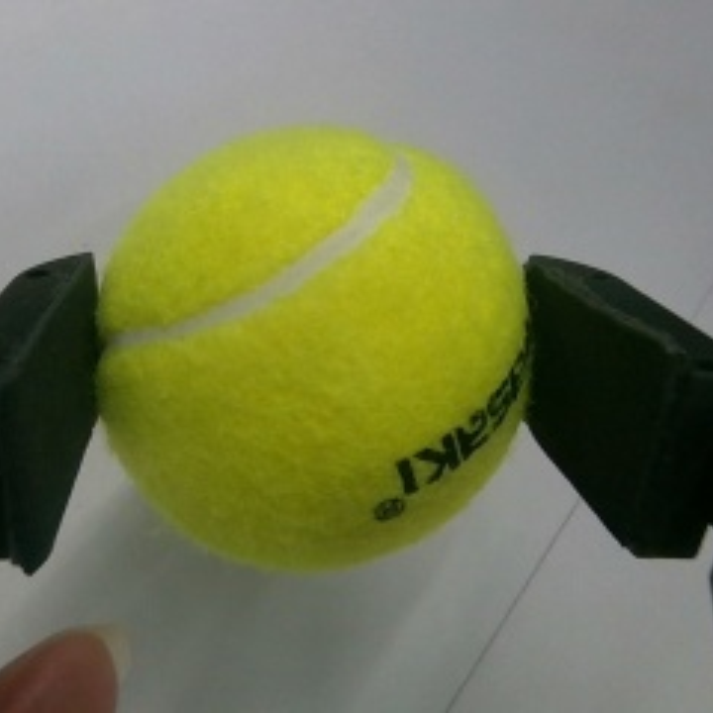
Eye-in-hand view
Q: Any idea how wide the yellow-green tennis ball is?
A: 5.3 cm, roughly.
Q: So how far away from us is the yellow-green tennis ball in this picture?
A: Approximately 6.7 cm.
